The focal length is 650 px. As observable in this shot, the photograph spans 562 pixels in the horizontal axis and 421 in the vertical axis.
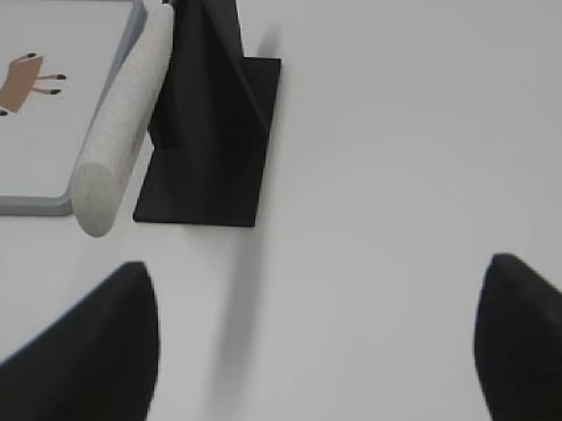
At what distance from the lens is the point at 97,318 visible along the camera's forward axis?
99 mm

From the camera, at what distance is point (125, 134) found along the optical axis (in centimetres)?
28.2

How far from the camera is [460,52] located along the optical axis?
51.3 centimetres

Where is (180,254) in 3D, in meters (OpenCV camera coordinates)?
(-0.064, 0.028, 0.422)

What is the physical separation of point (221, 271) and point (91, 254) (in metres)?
0.085

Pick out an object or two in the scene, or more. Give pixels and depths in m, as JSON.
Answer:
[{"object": "handle", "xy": [124, 120], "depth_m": 0.285}]

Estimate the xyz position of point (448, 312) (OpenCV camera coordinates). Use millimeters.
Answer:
(99, 61, 385)

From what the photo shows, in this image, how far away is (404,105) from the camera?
48.3 centimetres

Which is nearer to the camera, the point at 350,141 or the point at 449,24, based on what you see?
the point at 350,141

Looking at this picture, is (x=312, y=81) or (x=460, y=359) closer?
(x=460, y=359)

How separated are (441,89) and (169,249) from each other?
9.32 inches

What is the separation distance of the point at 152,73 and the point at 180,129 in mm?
54

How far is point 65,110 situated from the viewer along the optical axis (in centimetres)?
49.3

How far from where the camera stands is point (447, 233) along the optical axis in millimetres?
417

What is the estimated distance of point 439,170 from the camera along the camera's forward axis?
0.446m

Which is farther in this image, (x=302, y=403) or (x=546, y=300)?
(x=302, y=403)

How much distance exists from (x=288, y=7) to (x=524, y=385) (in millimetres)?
503

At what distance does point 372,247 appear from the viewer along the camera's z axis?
1.359 ft
